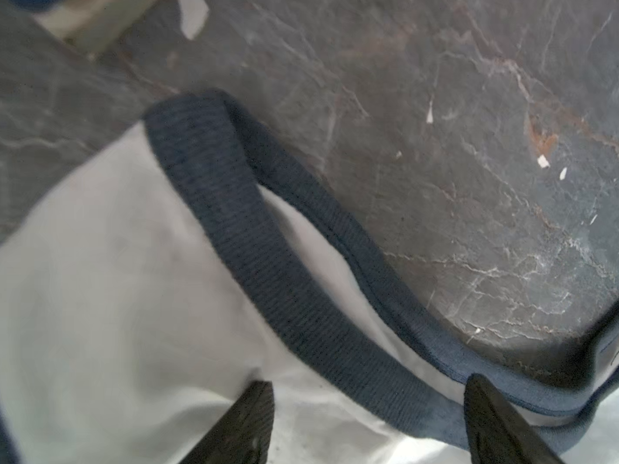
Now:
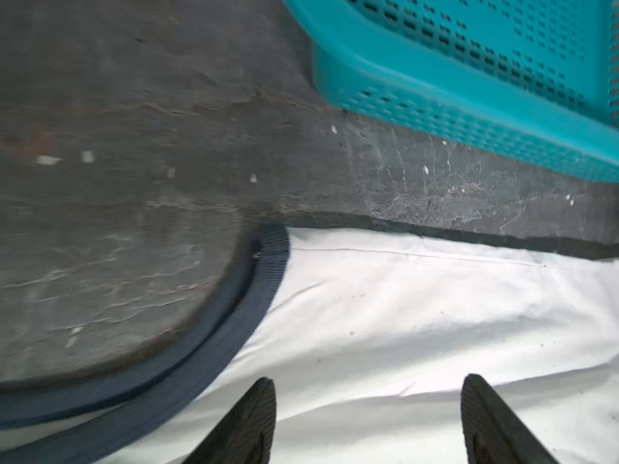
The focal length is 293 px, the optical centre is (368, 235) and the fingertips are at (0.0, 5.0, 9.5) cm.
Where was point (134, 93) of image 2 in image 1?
[614, 132]
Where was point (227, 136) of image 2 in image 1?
out of view
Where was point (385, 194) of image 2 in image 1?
out of view
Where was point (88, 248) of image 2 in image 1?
[521, 259]
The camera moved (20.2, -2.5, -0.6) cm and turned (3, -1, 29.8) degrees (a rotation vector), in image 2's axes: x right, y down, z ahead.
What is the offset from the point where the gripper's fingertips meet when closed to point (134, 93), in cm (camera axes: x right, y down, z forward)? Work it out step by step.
Same point in image 1: (614, 132)
Lens distortion: small
Without the rotation = (614, 132) rotated by (-3, 1, -29.8) degrees = (537, 40)
Disparity in x = 537 - 134 = 403 px
Pixels from centre = 537 - 368 = 169 px
Depth = (focal length * move right - pixels from centre * move ahead) / disparity = (293 * 20.2 - 169 * (-0.6)) / 403 = (5918.6 - (-101.4)) / 403 = 6020 / 403 = 14.9 cm
Right of the camera ≈ -11.9 cm
Down from the camera ≈ -6.8 cm
From the fingertips = (right, down, depth) - fingertips = (-11.9, -6.8, 14.9) - (0.0, 5.0, 9.5) = (-11.9, -11.8, 5.4) cm
Would closing now pinch that exact spot? no
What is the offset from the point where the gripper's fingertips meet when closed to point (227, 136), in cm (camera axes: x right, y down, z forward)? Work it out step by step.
Same point in image 1: out of view, so can't triangulate
Estimated depth ≈ 16.4 cm
Right of the camera ≈ -7.9 cm
Down from the camera ≈ -5.2 cm
From the fingertips = (right, down, depth) - fingertips = (-7.9, -5.2, 16.4) - (0.0, 5.0, 9.5) = (-7.9, -10.2, 6.9) cm
Would closing now pinch that exact spot? no
